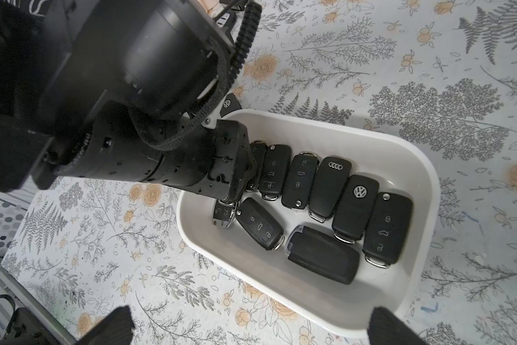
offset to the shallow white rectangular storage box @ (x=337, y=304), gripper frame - Right 3 inches, down 5 inches and forward 4 inches
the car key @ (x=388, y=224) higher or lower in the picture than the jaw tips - Higher
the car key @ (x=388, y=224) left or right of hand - Right
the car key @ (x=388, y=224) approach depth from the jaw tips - 5 inches
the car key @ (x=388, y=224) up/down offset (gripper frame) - Down 2 inches
